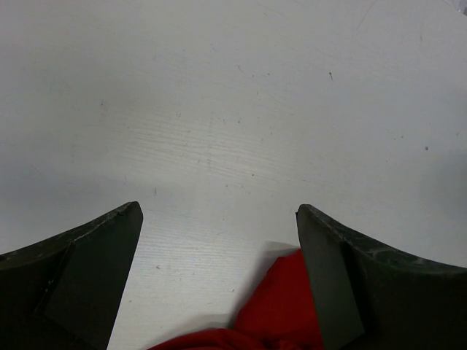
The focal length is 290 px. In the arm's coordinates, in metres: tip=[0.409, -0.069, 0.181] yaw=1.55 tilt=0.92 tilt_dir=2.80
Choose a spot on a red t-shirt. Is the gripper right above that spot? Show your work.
Red t-shirt: pixel (280, 307)
Going straight down, the gripper lands at: (164, 189)
Gap right in the picture ≈ 0.128 m
Gap up in the picture ≈ -0.138 m
Picture right, in the arm's axes = (cos(yaw), sin(yaw)) = (cos(1.55), sin(1.55)) = (0.021, 1.000)
Picture up, in the arm's axes = (-sin(yaw), cos(yaw)) = (-1.000, 0.021)
Move = gap right * picture right + gap up * picture up = 0.128 * (0.021, 1.000) + (-0.138) * (-1.000, 0.021) = (0.141, 0.125) m
Goal = tip + move = (0.409, -0.069) + (0.141, 0.125) = (0.550, 0.056) m
Length of the move = sqrt(0.141^2 + 0.125^2) = 0.188 m
Lined up (within 0.02 m)? 0.188 >= 0.02, so no
